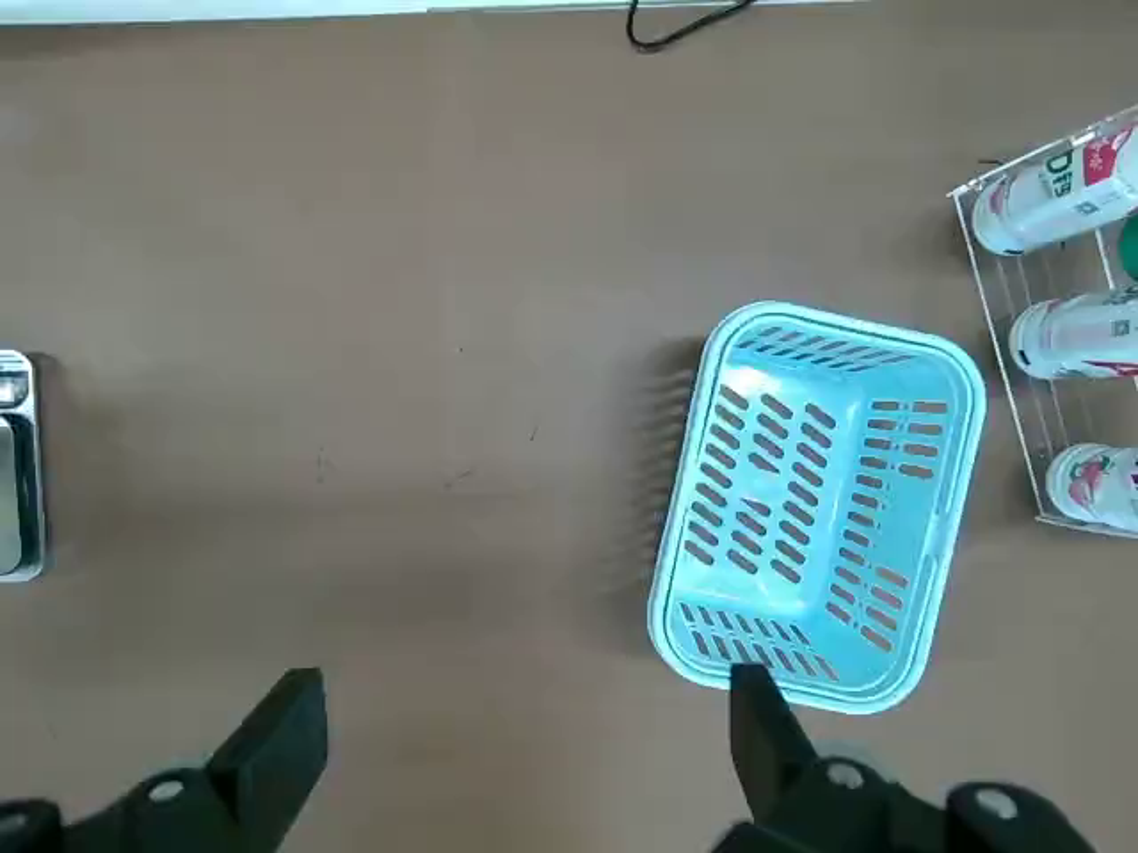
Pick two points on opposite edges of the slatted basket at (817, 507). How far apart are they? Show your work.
True size ≈ 19.8 cm
Opposite edges: (675, 479), (955, 540)
Apparent size = √((955 - 675)² + (540 - 479)²) = 287 px
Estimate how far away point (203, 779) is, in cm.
10.6
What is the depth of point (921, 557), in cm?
49.7
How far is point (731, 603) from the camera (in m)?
0.626
